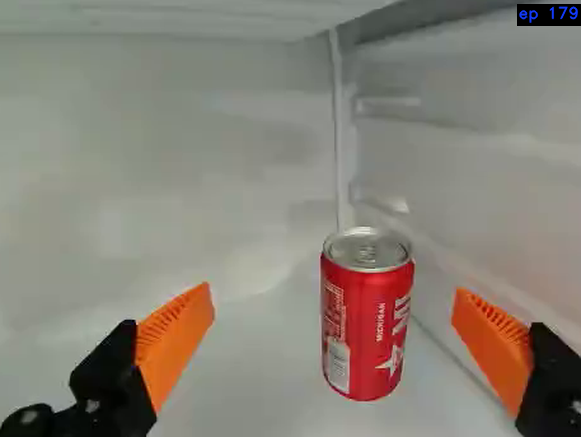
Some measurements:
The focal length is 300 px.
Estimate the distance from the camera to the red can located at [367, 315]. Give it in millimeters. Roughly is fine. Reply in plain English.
166 mm from the camera.
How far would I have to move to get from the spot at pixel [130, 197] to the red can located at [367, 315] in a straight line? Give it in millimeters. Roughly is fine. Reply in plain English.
I get 222 mm.
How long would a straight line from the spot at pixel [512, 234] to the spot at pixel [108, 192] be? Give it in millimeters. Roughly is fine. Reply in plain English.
About 300 mm, straight-line.
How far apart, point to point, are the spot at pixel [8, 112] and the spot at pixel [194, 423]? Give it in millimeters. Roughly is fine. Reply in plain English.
The distance is about 254 mm.
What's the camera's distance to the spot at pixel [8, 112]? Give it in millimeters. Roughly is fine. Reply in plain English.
Its depth is about 244 mm.
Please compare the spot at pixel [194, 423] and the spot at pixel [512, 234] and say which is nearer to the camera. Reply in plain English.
The spot at pixel [512, 234] is the nearer one.
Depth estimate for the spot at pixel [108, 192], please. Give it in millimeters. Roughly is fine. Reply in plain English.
Somewhere near 275 mm.
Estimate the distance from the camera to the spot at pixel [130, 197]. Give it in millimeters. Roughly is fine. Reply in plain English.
Approximately 280 mm.
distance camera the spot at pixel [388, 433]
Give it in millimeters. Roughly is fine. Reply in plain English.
Around 185 mm.
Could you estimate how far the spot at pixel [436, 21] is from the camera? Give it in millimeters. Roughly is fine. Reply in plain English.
Roughly 186 mm from the viewpoint.
